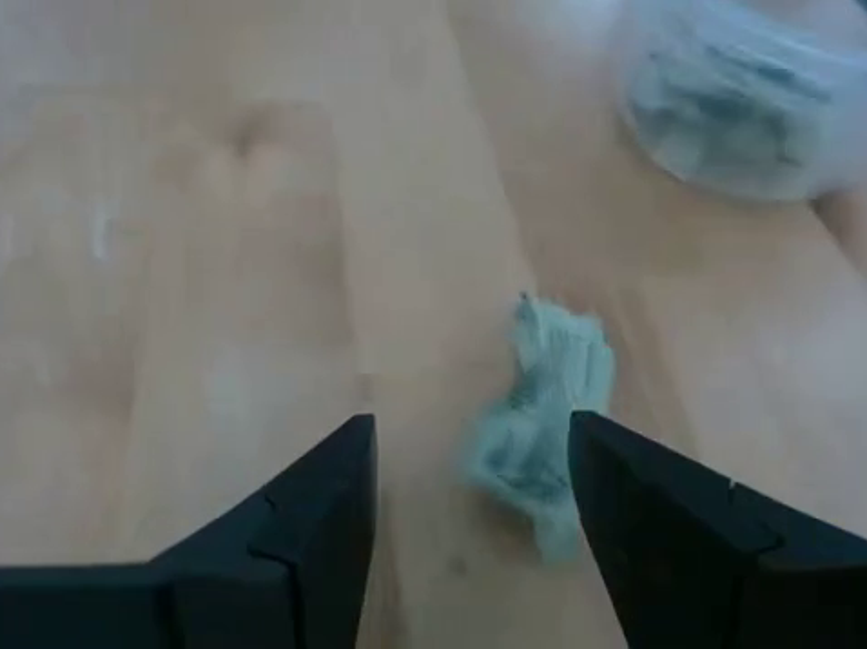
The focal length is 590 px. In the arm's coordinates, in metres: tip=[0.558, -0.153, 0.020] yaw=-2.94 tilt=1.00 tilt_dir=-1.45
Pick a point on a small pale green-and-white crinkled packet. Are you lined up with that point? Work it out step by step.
Small pale green-and-white crinkled packet: at (543, 414)
Going straight down, the gripper lands at: (458, 457)
Gap right in the image ≈ 0.016 m
Gap up in the image ≈ 0.007 m
Image right, in the arm's axes = (cos(yaw), sin(yaw)) = (cos(-2.94), sin(-2.94)) = (-0.980, -0.200)
Image up, in the arm's axes = (-sin(yaw), cos(yaw)) = (0.200, -0.980)
Move = gap right × image right + gap up × image up = 0.016 × (-0.980, -0.200) + 0.007 × (0.200, -0.980) = (-0.014, -0.010) m
New position = tip + move = (0.558, -0.153) + (-0.014, -0.010) = (0.544, -0.163) m
Distance to move = √((-0.014)² + (-0.010)²) = 0.017 m
Lined up (within 0.02 m)? 0.017 < 0.02, so yes
